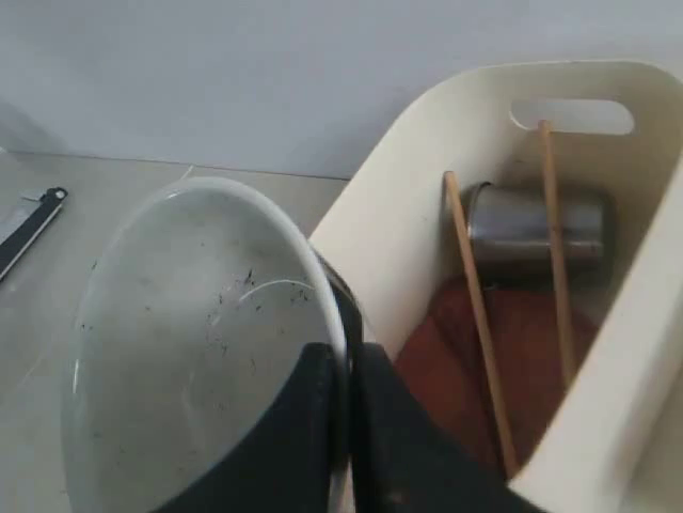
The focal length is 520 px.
In this image, the depth of the brown wooden plate seen at (470, 354) is roughly 34.9 centimeters.
In this image, the depth of the pale green-white bowl seen at (197, 332) is roughly 17.3 centimeters.
In this image, the depth of the spot at (497, 63) is roughly 34.0 centimeters.
